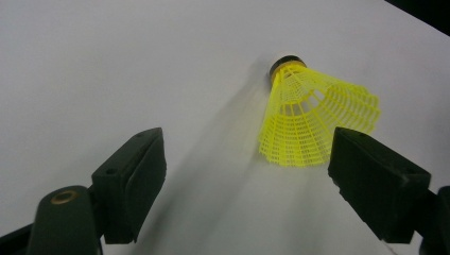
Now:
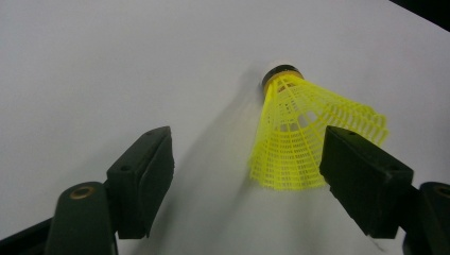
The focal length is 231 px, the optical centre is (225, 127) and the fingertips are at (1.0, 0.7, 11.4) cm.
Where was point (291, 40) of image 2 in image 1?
[295, 35]
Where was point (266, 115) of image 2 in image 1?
[273, 99]
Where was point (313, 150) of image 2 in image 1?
[315, 132]
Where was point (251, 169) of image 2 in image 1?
[258, 147]
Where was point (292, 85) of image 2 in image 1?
[297, 72]
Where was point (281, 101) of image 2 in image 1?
[288, 86]
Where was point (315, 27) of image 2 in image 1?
[318, 23]
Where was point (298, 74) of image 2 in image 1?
[302, 64]
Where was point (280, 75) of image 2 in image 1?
[286, 65]
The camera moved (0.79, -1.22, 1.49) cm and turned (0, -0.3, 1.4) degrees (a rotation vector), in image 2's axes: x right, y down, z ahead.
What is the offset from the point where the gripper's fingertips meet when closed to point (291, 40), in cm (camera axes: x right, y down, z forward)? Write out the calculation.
In image 1: (295, 35)
Lens distortion: small
With the camera's turn undone = (295, 35) rotated by (0, 0.3, -1.4) degrees = (294, 33)
Disparity in y = 33 − 40 = -7 px, too small to triangulate
Depth by eye ≈ 20.0 cm
Right of the camera = (x − centre x) × depth / focal length = (291 − 225) × 20.0 / 231 = 5.7 cm
Down from the camera = (y − centre y) × depth / focal length = (40 − 127) × 20.0 / 231 = -7.5 cm
From the fingertips = (right, down, depth) − fingertips = (5.7, -7.5, 20.0) − (1.0, 0.7, 11.4) = (4.7, -8.2, 8.6) cm
Between the fingers? no
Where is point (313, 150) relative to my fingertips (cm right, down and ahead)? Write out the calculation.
In image 1: (315, 132)
Lens distortion: small
With the camera's turn undone = (315, 132) rotated by (0, 0.3, -1.4) degrees = (316, 130)
Disparity in y = 130 − 150 = -20 px
Pixels from centre = 130 − 127 = 3 px
Depth = (focal length × move down − pixels from centre × move ahead) / disparity = (231 × (-1.22) − 3 × 1.49) / (-20) = (-281.82 − 4.47) / (-20) = -286.29 / (-20) = 14.3 cm
Right of the camera = (x − centre x) × depth / focal length = (313 − 225) × 14.3 / 231 = 5.4 cm
Down from the camera = (y − centre y) × depth / focal length = (150 − 127) × 14.3 / 231 = 1.4 cm
From the fingertips = (right, down, depth) − fingertips = (5.4, 1.4, 14.3) − (1.0, 0.7, 11.4) = (4.4, 0.7, 2.9) cm
Between the fingers? no
